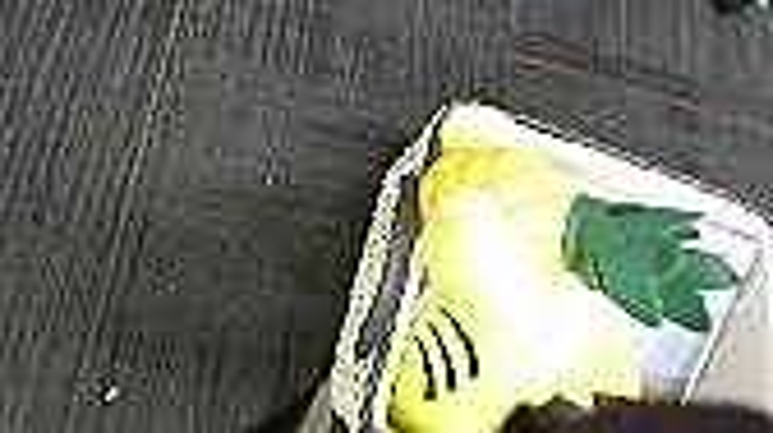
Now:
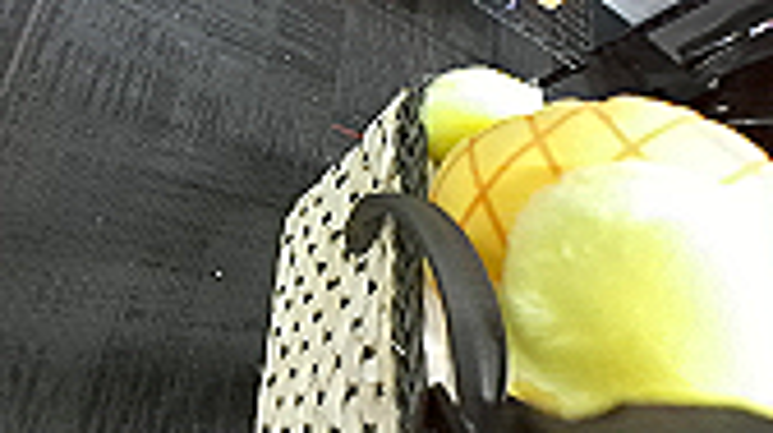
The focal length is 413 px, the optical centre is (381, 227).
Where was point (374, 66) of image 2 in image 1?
out of view
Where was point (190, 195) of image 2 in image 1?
[360, 149]
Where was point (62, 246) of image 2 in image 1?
[235, 212]
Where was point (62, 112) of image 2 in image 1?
[224, 66]
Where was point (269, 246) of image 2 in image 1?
hidden
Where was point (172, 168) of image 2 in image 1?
[338, 118]
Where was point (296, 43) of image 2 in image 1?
out of view
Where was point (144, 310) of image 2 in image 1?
[323, 284]
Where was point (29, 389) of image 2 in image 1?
[216, 371]
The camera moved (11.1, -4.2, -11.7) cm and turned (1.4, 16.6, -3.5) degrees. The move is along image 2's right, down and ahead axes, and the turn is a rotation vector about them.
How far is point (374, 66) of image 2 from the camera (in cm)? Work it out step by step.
Match in image 1: out of view, so can't triangulate
Estimated depth: about 81.6 cm
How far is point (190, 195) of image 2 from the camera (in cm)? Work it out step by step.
Match in image 1: (360, 149)
Lens distortion: small
With the camera's turn undone = (360, 149) rotated by (-1.4, -16.6, 3.5) degrees = (240, 150)
Disparity in x = 240 - 190 = 50 px
Pixels from centre = 240 - 381 = -141 px
Depth = (focal length * move right - pixels from centre * move ahead) / disparity = (413 * 11.1 - (-141) * (-11.7)) / 50 = (4584.3 - 1649.7) / 50 = 2934.6 / 50 = 58.7 cm
